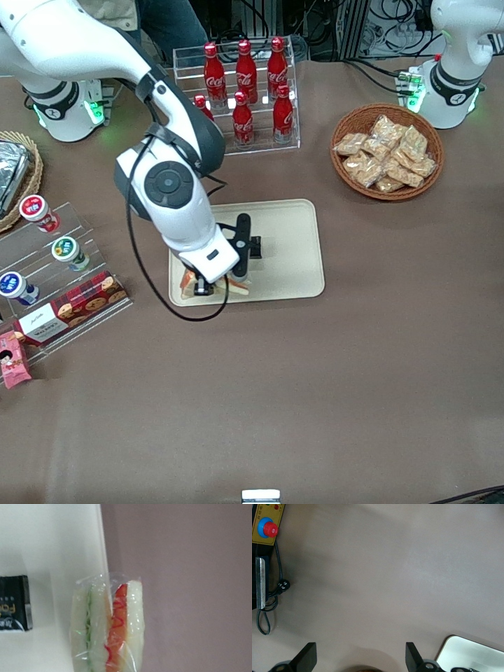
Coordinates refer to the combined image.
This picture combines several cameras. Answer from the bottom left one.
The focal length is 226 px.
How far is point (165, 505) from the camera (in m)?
0.313
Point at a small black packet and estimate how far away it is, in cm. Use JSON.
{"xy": [6, 603], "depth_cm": 28.2}
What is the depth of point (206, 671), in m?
0.338
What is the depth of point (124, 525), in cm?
31.2
